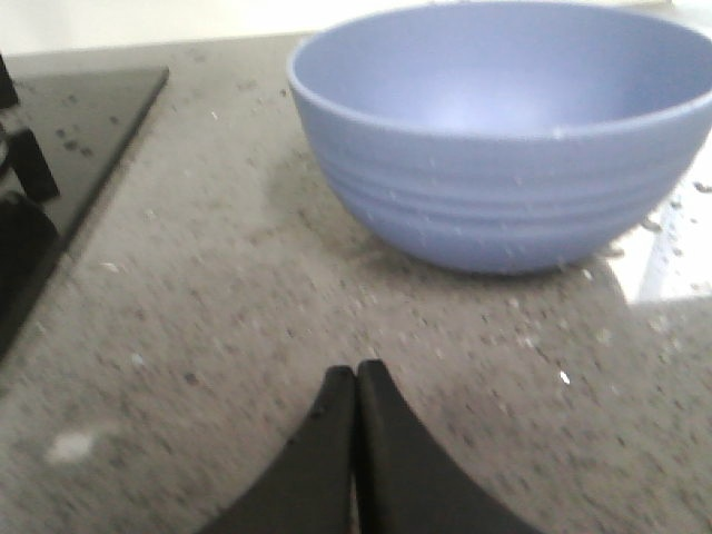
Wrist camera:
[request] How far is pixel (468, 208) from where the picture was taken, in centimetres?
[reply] 15.5 cm
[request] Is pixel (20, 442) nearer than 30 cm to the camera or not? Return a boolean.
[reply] true
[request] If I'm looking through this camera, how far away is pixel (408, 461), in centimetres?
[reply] 7.7 cm
